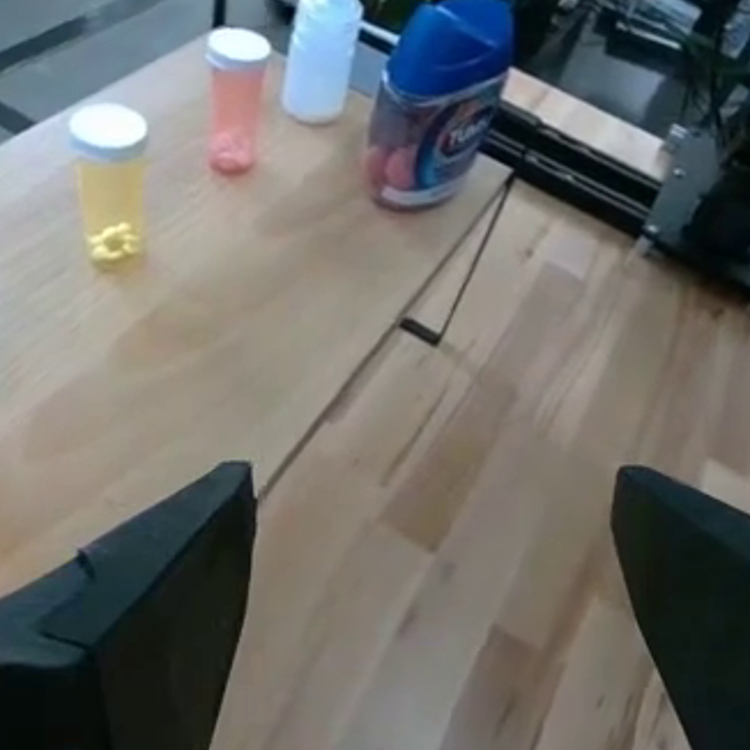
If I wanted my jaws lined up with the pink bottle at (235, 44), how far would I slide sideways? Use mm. Just about 75 mm to the left.
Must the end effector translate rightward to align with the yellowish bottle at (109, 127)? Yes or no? No
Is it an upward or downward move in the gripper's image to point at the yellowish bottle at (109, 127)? Nudge it up.
